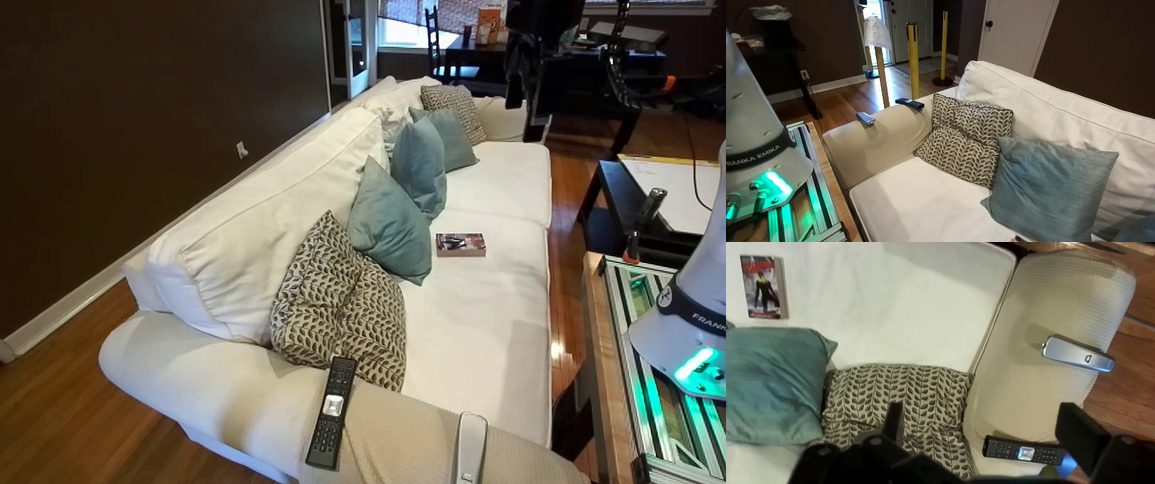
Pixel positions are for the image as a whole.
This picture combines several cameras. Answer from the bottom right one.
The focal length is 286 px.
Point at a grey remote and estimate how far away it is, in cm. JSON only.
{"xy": [1077, 354], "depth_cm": 58.4}
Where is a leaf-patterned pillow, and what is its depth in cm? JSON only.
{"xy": [907, 394], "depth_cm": 76.4}
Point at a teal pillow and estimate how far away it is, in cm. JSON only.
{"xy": [759, 387], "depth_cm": 72.7}
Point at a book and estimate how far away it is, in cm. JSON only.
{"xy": [762, 286], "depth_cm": 82.1}
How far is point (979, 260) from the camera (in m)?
0.760
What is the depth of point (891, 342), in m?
0.841
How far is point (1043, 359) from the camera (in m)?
0.623
